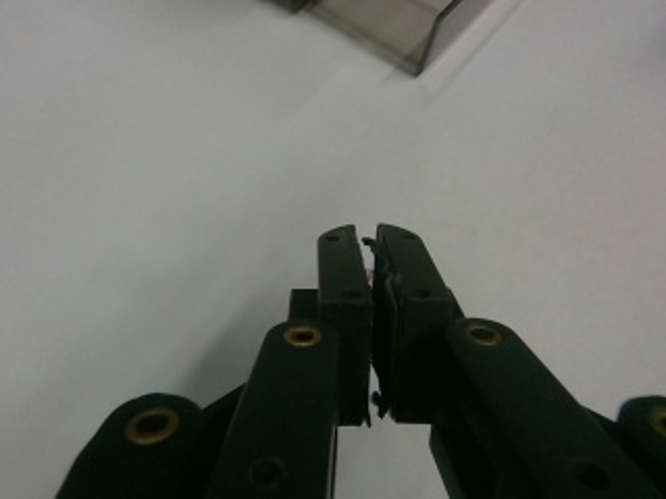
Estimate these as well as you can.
What depth would a depth sensor at the camera report for the surface at <132, 173>? Round it. Reply in plain English.
The z-distance from the camera to the surface at <132, 173> is 18 centimetres.

What depth would a depth sensor at the camera report for the surface at <221, 34>? Round it. Reply in plain English.
The z-distance from the camera to the surface at <221, 34> is 22 centimetres.

What depth would a depth sensor at the camera report for the surface at <448, 67>? Round it. Reply in plain English.
The z-distance from the camera to the surface at <448, 67> is 21 centimetres.

